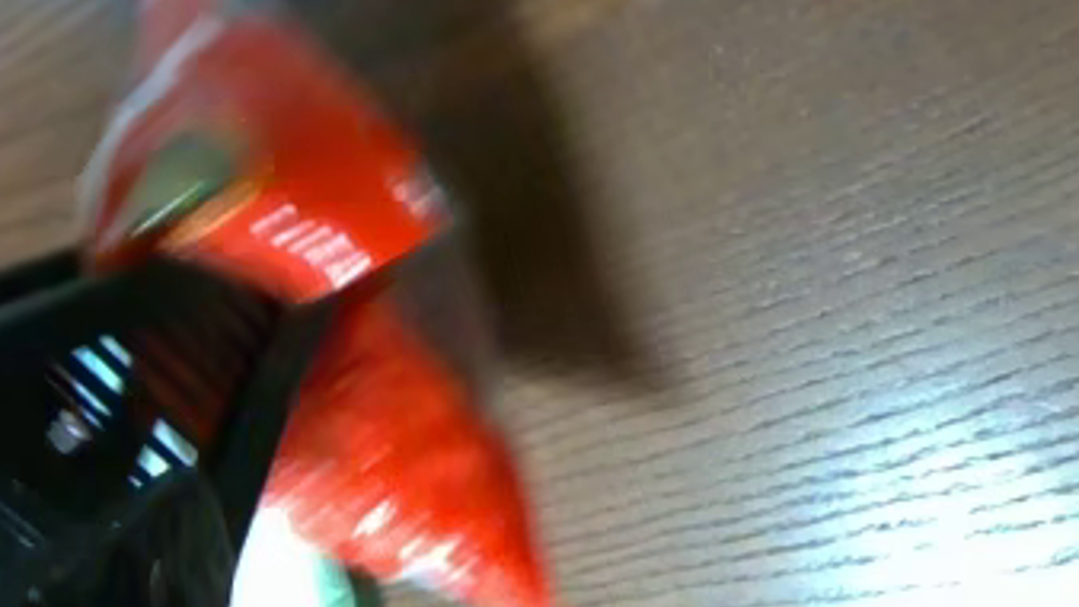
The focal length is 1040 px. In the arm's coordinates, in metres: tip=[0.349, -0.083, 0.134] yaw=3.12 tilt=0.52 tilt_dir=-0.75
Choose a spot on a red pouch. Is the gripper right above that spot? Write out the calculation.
Red pouch: at (394, 477)
Going straight down, the gripper lands at: (961, 260)
Error right in the image ≈ -0.113 m
Error up in the image ≈ -0.047 m
Image right, in the arm's axes = (cos(yaw), sin(yaw)) = (cos(3.12), sin(3.12)) = (-1.000, 0.022)
Image up, in the arm's axes = (-sin(yaw), cos(yaw)) = (-0.022, -1.000)
Move = error right × image right + error up × image up = -0.113 × (-1.000, 0.022) + (-0.047) × (-0.022, -1.000) = (0.114, 0.045) m
Target = tip + move = (0.349, -0.083) + (0.114, 0.045) = (0.463, -0.038) m
Length of the move = √(0.114² + 0.045²) = 0.123 m
Lined up (within 0.02 m)? 0.123 ≥ 0.02, so no
